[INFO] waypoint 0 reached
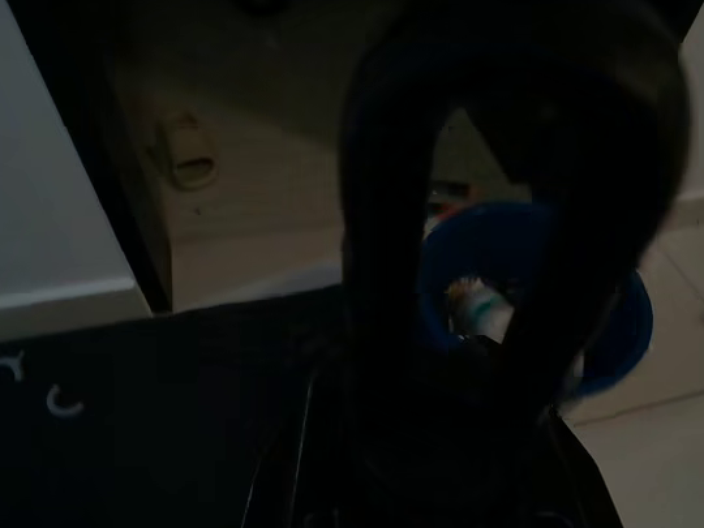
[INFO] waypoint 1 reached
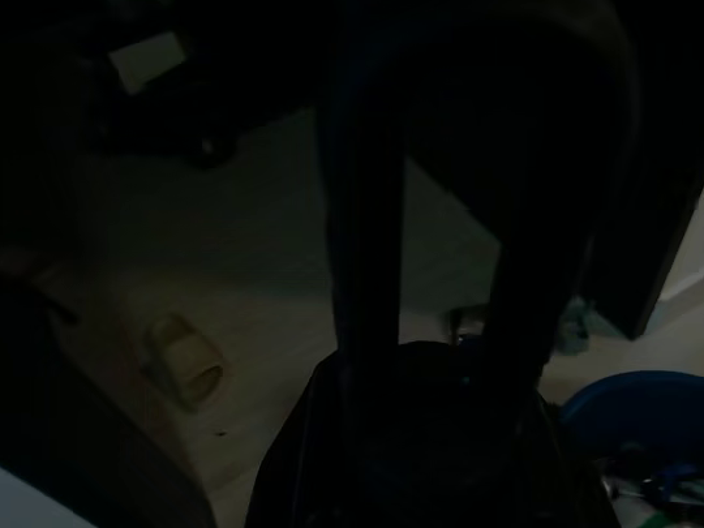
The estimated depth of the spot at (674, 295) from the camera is 0.87m.
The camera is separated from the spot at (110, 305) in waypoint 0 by 0.84m.
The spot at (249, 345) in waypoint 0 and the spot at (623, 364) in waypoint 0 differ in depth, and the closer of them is the spot at (623, 364) in waypoint 0.
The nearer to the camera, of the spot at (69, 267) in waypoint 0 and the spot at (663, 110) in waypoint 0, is the spot at (663, 110) in waypoint 0.
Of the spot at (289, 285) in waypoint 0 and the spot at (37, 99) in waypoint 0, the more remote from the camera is the spot at (289, 285) in waypoint 0.
